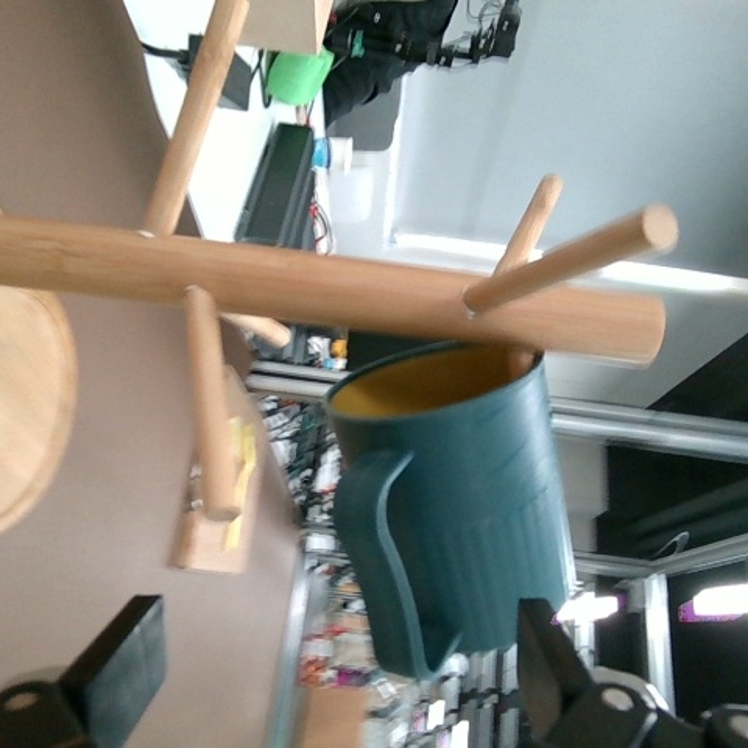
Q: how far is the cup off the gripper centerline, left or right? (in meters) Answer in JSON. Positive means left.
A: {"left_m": -0.036}
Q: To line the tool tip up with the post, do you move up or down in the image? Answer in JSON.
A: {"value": "up"}
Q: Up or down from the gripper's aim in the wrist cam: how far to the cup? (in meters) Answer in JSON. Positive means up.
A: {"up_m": 0.025}
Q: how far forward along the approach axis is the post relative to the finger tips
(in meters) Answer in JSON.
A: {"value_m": 0.046}
